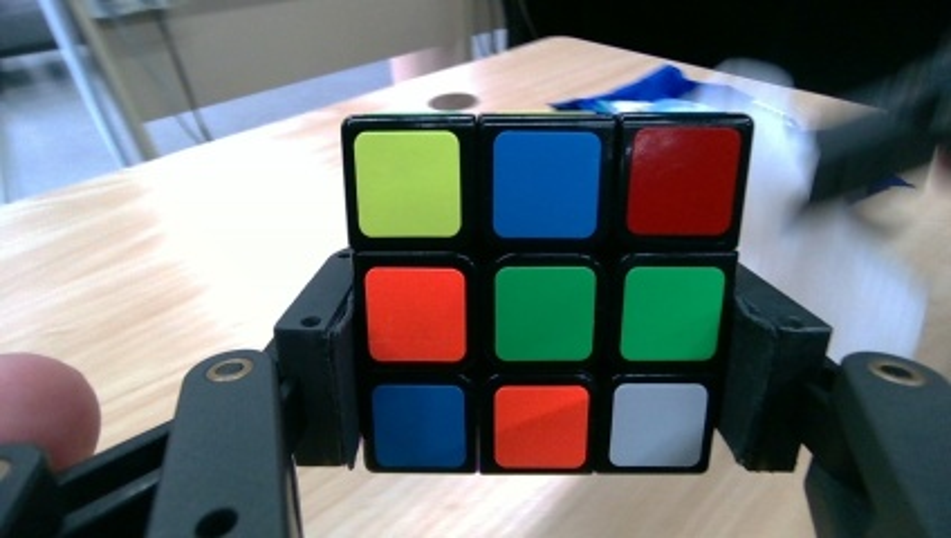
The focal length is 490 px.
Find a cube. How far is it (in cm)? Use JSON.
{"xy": [539, 303], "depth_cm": 8.1}
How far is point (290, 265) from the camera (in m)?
0.284
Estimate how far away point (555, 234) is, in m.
0.079
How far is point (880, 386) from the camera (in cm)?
6.2
